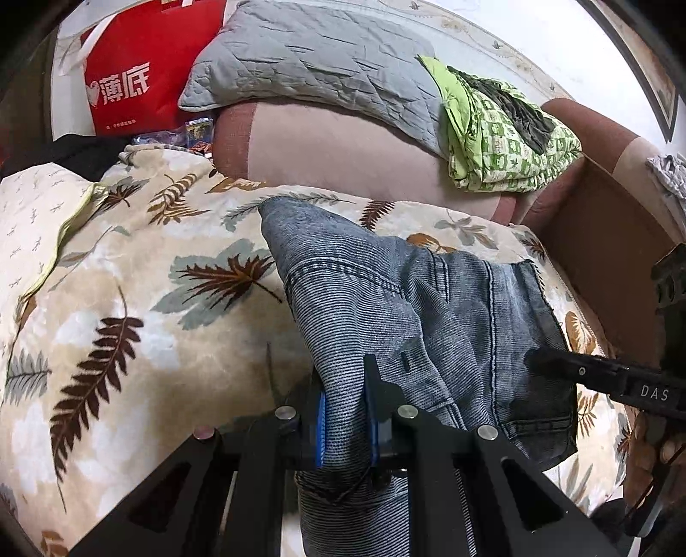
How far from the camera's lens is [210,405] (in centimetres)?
18.6

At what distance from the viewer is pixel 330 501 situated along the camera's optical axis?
7.6 centimetres

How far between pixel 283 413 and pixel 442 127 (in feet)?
1.959

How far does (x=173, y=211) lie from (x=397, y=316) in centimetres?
39.6

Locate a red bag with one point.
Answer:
[146, 73]

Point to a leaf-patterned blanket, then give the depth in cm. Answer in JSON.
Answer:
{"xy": [129, 300], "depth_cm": 22.2}

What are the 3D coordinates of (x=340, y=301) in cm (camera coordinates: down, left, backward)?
(0.3, 0.1, -11.4)

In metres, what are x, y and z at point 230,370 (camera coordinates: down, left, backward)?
(0.067, 0.098, -0.211)

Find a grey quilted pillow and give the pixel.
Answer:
(309,56)

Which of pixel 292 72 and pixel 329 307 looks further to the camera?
pixel 292 72

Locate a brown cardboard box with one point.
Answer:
(609, 249)

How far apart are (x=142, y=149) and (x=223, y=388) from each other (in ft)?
1.782

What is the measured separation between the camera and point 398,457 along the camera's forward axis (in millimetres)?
62

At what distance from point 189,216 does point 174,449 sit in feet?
1.079

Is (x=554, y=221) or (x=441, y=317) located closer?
(x=441, y=317)

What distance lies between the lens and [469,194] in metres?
0.554

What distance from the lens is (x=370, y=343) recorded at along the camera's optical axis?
112mm

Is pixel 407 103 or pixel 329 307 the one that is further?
pixel 407 103

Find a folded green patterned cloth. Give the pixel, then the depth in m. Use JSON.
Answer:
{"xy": [506, 129], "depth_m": 0.408}

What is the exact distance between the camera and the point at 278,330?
0.826 feet

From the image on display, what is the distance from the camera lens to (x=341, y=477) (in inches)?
3.14

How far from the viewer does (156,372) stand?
0.188 meters
